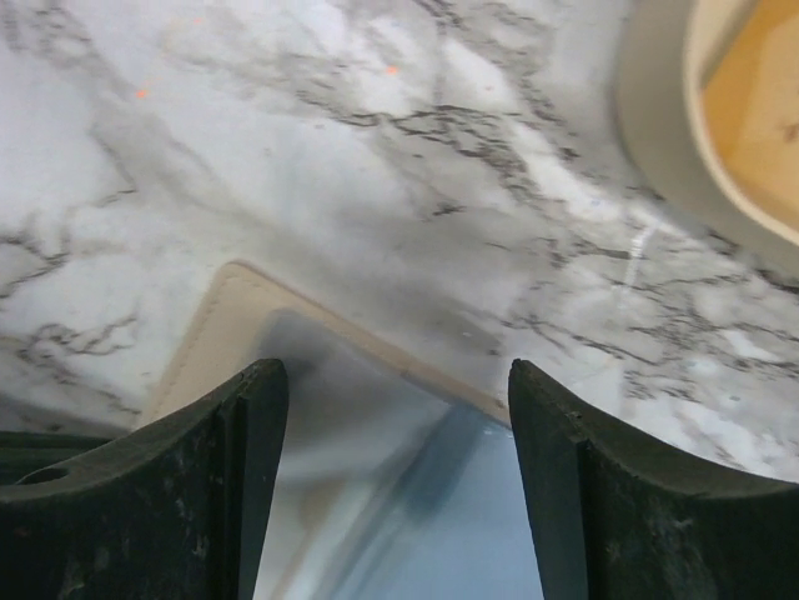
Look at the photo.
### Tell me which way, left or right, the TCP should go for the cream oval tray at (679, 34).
Right.

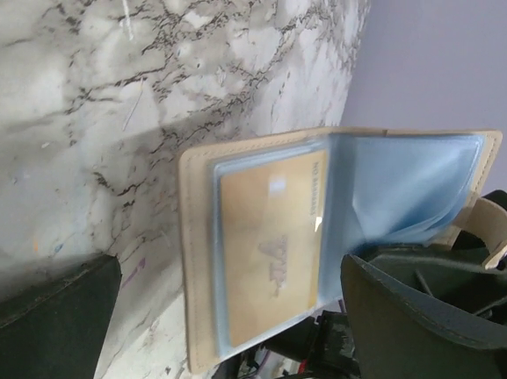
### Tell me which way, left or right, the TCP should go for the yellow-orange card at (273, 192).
Right.

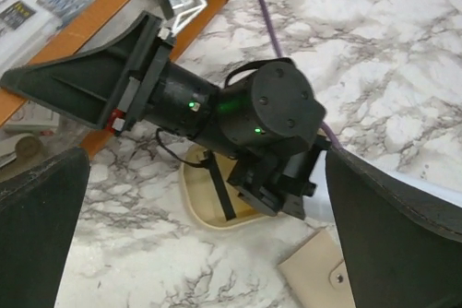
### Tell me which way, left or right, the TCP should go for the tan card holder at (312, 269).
Right.

